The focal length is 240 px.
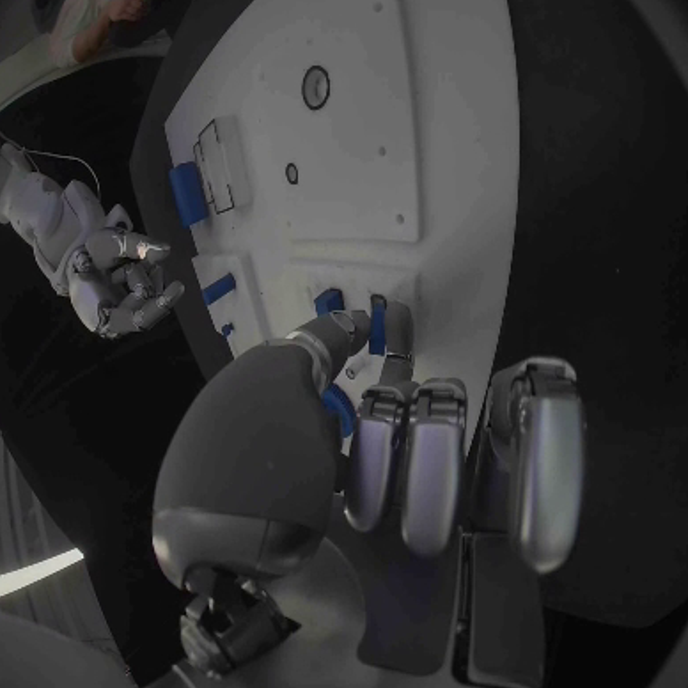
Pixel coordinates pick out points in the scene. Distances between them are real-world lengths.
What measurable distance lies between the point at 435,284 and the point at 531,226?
6.1cm

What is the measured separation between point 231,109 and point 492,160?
209 mm

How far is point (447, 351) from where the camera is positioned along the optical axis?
0.494 feet

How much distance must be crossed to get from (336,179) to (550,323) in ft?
0.462

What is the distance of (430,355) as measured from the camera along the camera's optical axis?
0.161 m

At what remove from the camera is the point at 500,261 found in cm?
10.7

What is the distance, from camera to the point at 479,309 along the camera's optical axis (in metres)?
0.125

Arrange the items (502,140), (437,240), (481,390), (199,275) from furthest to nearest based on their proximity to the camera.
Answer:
(199,275) > (481,390) > (437,240) > (502,140)

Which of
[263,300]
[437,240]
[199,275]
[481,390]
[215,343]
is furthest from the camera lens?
[215,343]

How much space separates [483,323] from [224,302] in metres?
0.298

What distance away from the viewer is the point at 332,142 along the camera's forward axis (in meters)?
0.126

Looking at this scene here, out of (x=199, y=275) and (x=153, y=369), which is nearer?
(x=199, y=275)

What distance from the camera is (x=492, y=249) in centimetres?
10.8

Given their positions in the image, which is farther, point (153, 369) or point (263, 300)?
point (153, 369)

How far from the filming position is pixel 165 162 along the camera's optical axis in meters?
0.290

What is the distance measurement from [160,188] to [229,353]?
294 millimetres

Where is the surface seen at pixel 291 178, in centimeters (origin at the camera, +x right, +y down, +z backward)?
(-3.6, -9.4, -15.5)

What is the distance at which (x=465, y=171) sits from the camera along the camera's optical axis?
0.326 feet

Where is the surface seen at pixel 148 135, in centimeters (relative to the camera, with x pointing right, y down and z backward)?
(-35.6, -31.5, -29.4)

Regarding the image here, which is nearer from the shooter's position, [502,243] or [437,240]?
[502,243]

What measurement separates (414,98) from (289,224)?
114 millimetres

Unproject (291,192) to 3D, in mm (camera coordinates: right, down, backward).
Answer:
(-37, -88, -160)

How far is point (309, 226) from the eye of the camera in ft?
0.541
